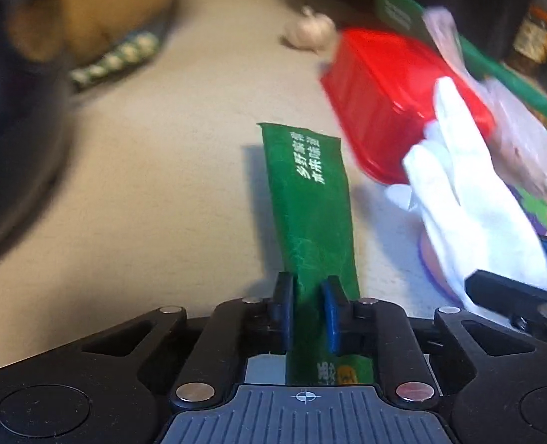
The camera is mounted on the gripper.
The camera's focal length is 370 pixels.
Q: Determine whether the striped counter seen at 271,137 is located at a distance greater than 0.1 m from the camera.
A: I can't spot any striped counter.
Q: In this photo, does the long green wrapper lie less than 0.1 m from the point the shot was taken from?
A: nope
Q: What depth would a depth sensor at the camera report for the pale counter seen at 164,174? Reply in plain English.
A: As far as I can tell, the pale counter seen at 164,174 is 0.248 m from the camera.
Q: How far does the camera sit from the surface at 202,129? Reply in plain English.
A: The camera's distance to the surface at 202,129 comes out to 0.284 m.
